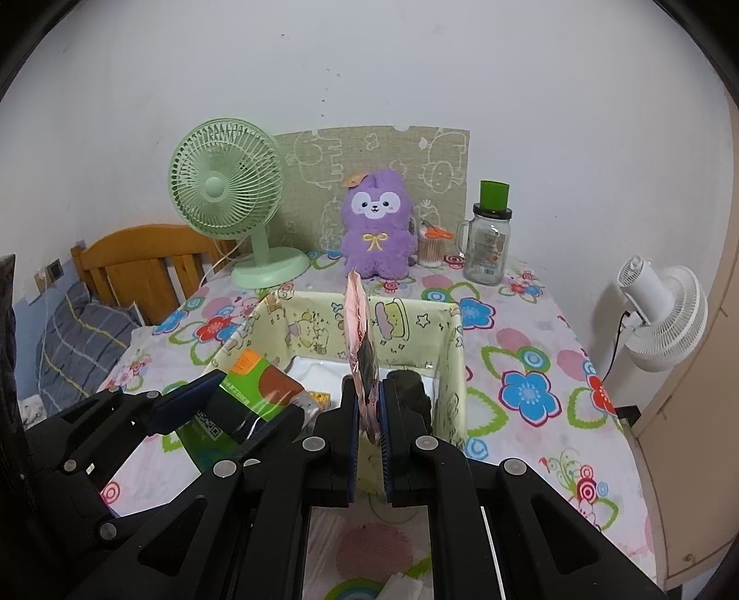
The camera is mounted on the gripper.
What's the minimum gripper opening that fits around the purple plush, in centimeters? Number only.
12.2

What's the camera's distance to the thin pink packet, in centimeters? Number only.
10.4

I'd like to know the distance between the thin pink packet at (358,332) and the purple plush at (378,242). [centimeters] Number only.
41.0

